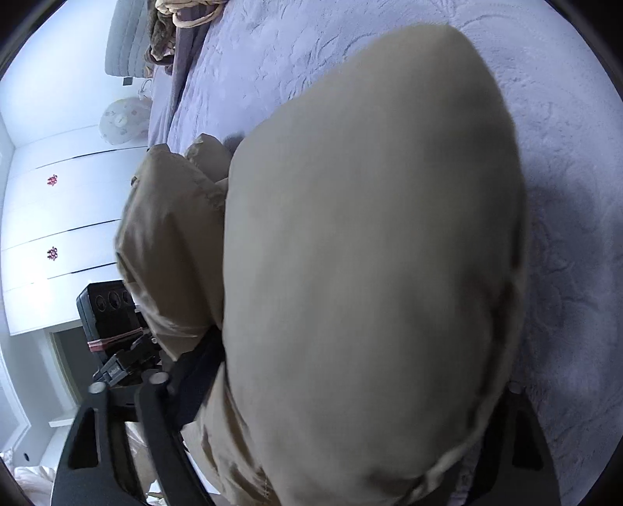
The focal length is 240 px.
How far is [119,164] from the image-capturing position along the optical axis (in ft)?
5.276

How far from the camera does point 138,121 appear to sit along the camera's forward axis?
1462mm

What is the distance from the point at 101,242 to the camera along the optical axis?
150.4cm

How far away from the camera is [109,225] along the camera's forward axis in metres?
1.547

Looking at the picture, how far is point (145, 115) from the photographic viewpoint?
58.60 inches

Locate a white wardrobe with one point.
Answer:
(58, 217)

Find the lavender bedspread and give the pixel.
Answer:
(564, 194)

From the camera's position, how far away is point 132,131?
4.842ft

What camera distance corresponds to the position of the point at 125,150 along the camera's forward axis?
163.7 centimetres

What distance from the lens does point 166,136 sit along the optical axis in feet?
2.014

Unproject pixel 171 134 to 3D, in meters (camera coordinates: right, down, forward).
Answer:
(-0.365, -0.356, 0.507)

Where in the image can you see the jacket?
(370,272)
